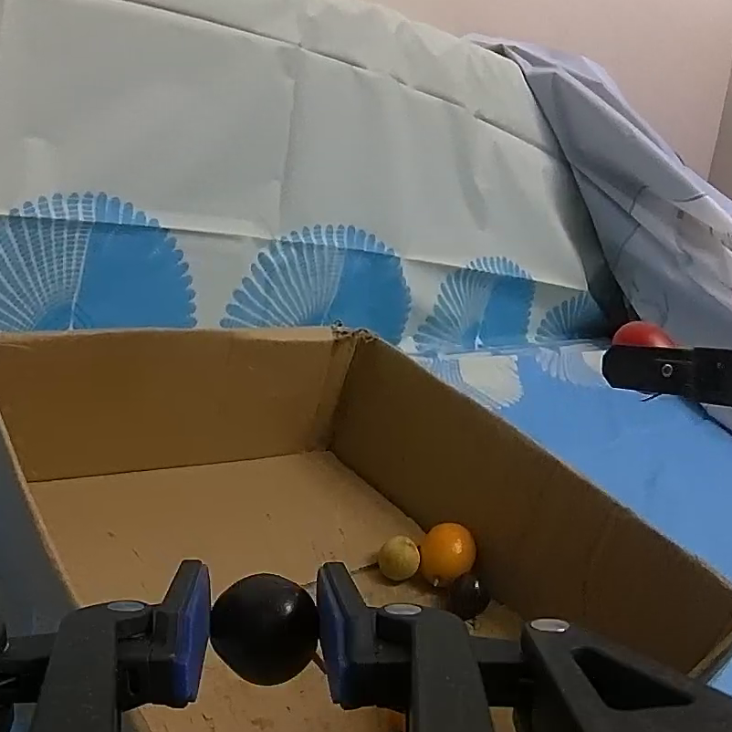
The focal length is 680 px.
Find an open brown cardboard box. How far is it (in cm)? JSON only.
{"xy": [551, 526], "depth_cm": 37.1}
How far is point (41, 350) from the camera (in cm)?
38.1
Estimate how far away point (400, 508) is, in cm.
48.0
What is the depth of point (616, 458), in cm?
71.2
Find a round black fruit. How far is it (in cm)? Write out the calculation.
Location: (266, 628)
Opposite edges: (227, 666), (304, 589)
Apparent span = sqrt((304 - 227)^2 + (666 - 589)^2) = 109 px
Physical span ≈ 2.4 cm
Depth = focal length * physical span / apparent span = 680 * 2.4 / 109 = 15.0 cm
